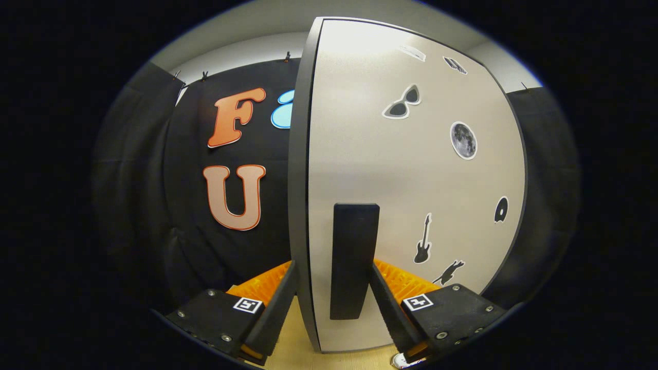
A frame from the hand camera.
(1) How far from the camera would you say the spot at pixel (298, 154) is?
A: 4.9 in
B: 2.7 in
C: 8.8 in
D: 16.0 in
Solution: A: 4.9 in
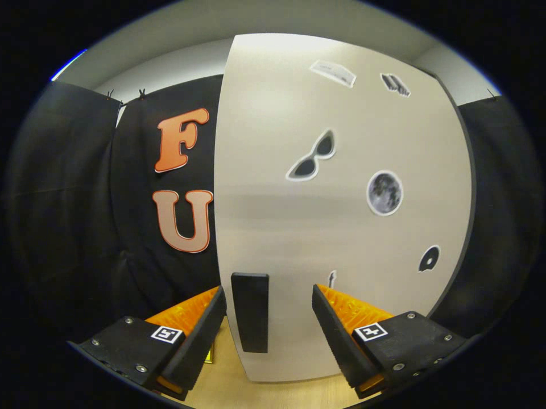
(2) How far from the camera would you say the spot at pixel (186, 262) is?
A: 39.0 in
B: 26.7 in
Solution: B: 26.7 in
